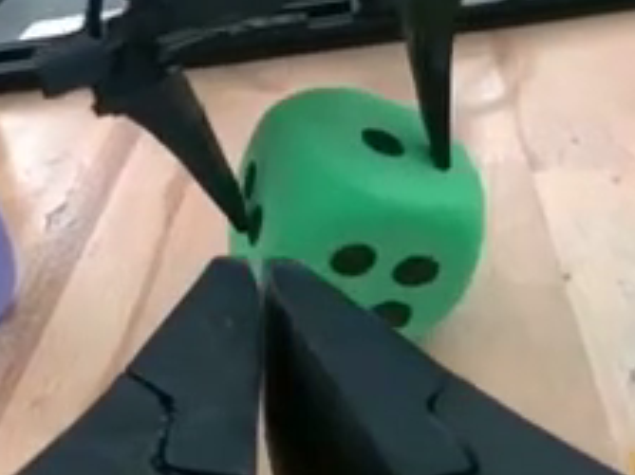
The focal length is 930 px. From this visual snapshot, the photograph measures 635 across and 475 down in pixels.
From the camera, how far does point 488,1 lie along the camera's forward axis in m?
0.668

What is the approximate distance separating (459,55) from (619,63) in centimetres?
10.3

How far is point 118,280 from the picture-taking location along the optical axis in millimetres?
465

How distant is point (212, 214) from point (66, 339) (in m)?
0.118

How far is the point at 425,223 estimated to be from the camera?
0.352m

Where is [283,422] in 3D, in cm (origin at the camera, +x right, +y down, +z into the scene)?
(-0.4, 1.8, 9.1)

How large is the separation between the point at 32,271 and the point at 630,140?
0.324 metres

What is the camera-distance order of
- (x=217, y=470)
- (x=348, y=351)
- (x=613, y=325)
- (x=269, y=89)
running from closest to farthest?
(x=217, y=470), (x=348, y=351), (x=613, y=325), (x=269, y=89)

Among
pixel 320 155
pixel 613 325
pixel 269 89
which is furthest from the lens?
pixel 269 89

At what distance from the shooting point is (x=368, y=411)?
7.1cm

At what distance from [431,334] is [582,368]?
0.195 feet

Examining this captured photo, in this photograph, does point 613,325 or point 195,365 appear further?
point 613,325

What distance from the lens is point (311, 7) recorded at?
0.698 m

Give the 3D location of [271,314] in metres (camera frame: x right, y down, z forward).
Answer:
(-0.005, 0.007, 0.092)

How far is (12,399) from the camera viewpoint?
39.5 centimetres

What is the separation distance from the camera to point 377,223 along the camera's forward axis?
1.136 feet

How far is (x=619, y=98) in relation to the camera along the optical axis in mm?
557

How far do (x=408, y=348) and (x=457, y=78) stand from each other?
21.64 inches

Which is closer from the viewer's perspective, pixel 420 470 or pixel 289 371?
pixel 420 470

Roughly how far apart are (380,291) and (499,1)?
37.1 centimetres

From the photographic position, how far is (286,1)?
294 millimetres

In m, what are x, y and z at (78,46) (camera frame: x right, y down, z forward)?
(-0.091, -0.072, 0.338)

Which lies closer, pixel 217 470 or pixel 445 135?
pixel 217 470
